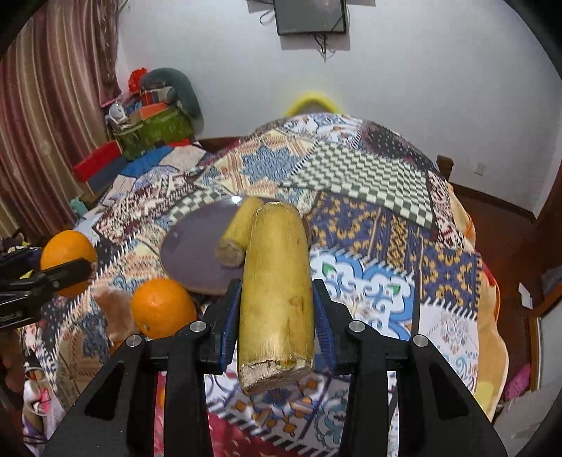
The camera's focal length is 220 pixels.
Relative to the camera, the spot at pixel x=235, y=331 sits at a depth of 8.8 centimetres.
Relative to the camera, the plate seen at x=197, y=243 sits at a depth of 27.9 centimetres.
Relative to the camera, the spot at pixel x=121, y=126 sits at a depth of 122.2 centimetres.
